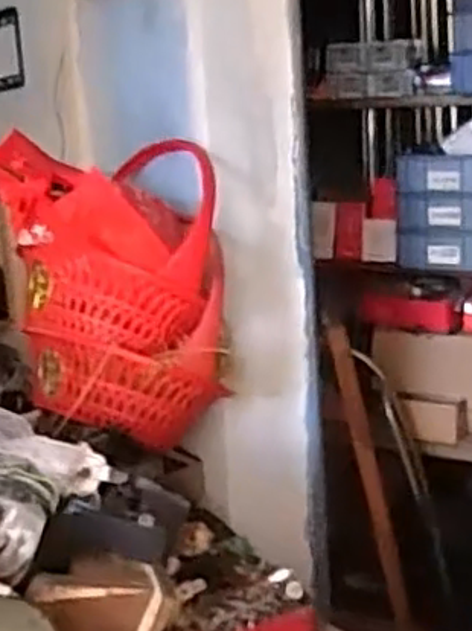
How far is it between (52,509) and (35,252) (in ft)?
1.535

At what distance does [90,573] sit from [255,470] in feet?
1.735

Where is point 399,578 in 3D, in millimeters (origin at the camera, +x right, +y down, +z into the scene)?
(390, 623, 2260)

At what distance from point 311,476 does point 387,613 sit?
2.193 feet

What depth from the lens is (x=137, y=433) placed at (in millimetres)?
1486

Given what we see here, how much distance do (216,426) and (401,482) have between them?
66.8cm

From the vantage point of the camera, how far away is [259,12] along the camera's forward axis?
5.248ft

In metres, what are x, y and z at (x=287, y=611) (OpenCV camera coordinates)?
(0.076, 0.437, 1.408)

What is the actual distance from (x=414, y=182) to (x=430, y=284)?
0.271 meters

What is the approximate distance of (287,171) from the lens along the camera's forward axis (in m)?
1.688

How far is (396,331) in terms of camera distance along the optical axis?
2.434m

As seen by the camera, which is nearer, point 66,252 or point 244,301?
point 66,252

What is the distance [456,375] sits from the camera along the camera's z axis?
2.334 metres

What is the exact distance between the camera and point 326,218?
2432mm

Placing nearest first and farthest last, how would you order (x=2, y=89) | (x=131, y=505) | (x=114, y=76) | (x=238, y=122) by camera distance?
(x=131, y=505) → (x=238, y=122) → (x=114, y=76) → (x=2, y=89)

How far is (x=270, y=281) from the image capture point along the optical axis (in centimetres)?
170.3

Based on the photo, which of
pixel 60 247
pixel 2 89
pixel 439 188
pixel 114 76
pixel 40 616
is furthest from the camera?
pixel 2 89

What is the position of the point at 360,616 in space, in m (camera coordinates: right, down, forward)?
(0.302, 0.729, 2.314)

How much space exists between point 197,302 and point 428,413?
1063mm

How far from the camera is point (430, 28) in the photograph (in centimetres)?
266.8

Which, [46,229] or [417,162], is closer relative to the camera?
[46,229]

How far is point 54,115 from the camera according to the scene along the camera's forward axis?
2.143 metres

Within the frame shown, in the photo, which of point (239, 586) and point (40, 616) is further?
point (239, 586)
